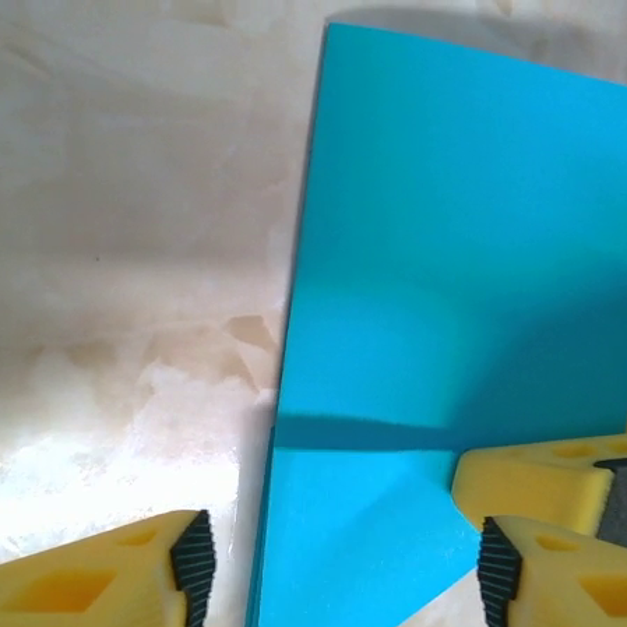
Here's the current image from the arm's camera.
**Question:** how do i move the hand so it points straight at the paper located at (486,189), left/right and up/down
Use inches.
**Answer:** right: 1.4; up: 1.7

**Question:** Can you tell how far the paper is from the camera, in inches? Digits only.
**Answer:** 5.6

